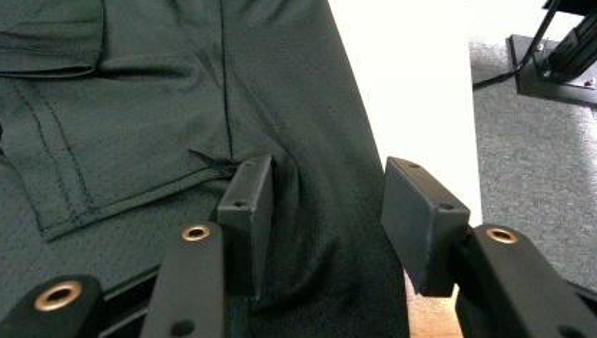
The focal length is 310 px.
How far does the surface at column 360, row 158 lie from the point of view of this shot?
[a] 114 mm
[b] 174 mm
a
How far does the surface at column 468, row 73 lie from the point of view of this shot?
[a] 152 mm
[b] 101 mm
a
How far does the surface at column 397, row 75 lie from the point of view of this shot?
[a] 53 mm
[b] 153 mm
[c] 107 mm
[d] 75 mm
b
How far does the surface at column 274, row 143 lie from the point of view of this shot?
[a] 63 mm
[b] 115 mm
b
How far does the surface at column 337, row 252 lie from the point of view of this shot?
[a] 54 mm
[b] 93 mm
b
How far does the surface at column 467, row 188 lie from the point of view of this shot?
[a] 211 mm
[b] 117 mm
b
